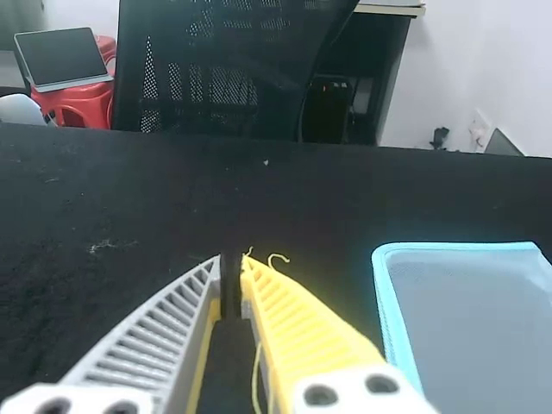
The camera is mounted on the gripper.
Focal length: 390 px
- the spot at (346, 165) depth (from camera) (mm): 424
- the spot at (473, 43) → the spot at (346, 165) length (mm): 1283
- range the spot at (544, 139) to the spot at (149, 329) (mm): 1176
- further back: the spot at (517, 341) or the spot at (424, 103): spot at (424, 103)
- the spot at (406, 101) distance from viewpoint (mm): 1566
